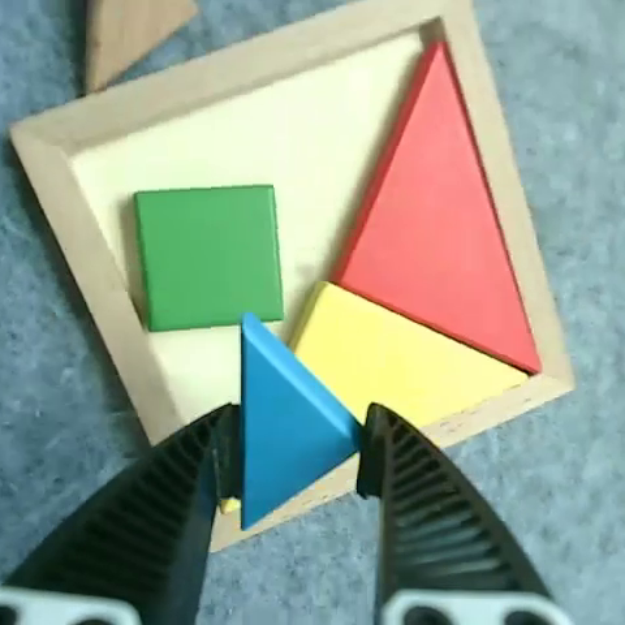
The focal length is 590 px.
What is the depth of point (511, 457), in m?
0.182
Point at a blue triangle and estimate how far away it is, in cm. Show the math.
Location: (285, 435)
Edges: (241, 421), (356, 421)
Size in pixels = 356 - 241 = 115 px
Physical size ≈ 2.2 cm
Distance = focal length * physical size / size in pixels = 590 * 2.2 / 115 = 11.3 cm
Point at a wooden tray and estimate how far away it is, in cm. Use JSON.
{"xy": [248, 70], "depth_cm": 14.3}
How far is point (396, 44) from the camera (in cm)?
15.5
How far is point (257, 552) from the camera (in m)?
0.169
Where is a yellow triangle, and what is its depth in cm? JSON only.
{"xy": [404, 366], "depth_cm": 16.0}
